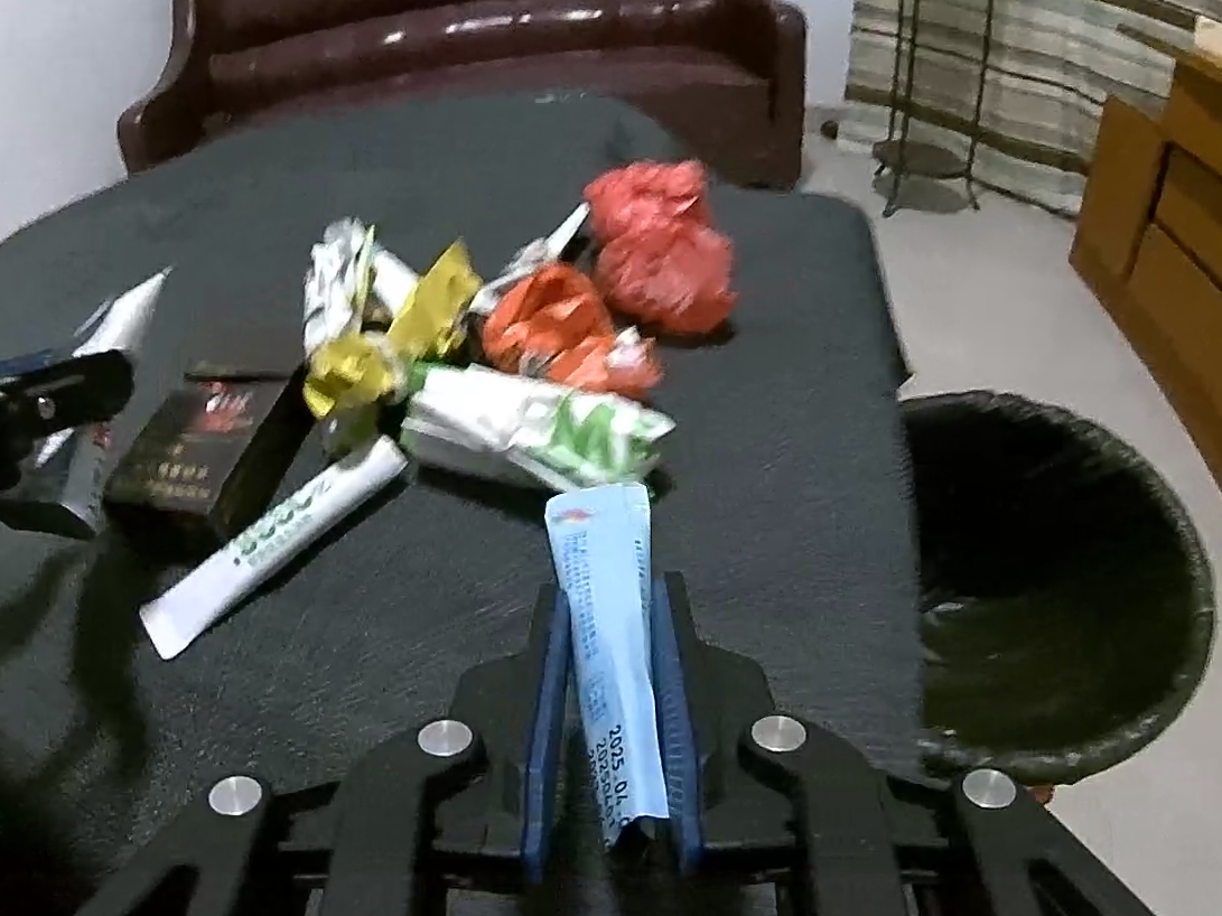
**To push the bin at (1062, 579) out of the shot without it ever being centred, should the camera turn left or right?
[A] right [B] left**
B

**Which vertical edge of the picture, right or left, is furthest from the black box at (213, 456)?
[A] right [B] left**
A

